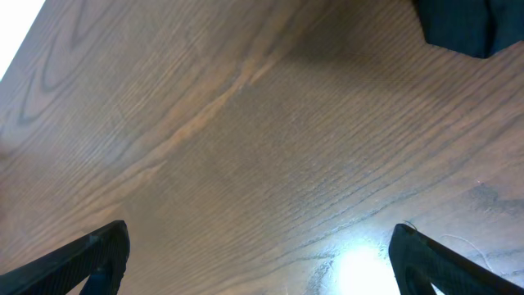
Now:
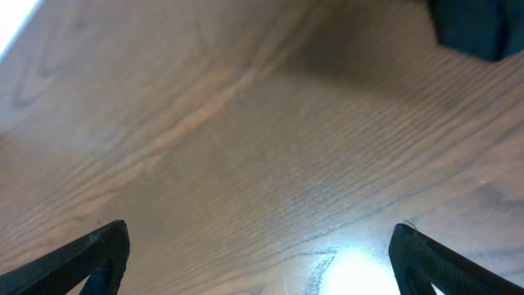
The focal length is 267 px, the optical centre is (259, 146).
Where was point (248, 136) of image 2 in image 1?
[241, 143]
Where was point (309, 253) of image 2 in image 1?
[307, 258]
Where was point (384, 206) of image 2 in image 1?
[379, 209]
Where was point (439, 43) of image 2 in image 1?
[426, 42]
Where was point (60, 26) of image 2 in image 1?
[56, 43]
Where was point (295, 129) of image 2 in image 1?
[287, 135]
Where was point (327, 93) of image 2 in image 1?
[317, 96]
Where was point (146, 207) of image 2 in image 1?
[148, 217]
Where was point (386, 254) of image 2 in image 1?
[385, 256]
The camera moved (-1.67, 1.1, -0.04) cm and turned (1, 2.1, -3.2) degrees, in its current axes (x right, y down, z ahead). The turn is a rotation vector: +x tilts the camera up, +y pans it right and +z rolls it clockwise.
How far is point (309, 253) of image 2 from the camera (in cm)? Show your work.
Match in image 1: (307, 258)
Lens distortion: small
Without the rotation = (307, 258) rotated by (-1, -2.1, 3.2) degrees = (291, 265)
Parallax in x = 291 - 309 = -18 px
Pixels from centre = 291 - 259 = 32 px
Depth = (focal length × move right - pixels from centre × move ahead) / parallax = (267 × (-1.67) - 32 × (-0.04)) / (-18) = (-445.89 - (-1.28)) / (-18) = -444.61 / (-18) = 24.7 cm
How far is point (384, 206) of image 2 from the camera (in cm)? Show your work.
Match in image 1: (379, 209)
Lens distortion: small
Without the rotation = (379, 209) rotated by (-1, -2.1, 3.2) degrees = (364, 219)
Parallax in x = 364 - 384 = -20 px
Pixels from centre = 364 - 259 = 105 px
Depth = (focal length × move right - pixels from centre × move ahead) / parallax = (267 × (-1.67) - 105 × (-0.04)) / (-20) = (-445.89 - (-4.2)) / (-20) = -441.69 / (-20) = 22.1 cm
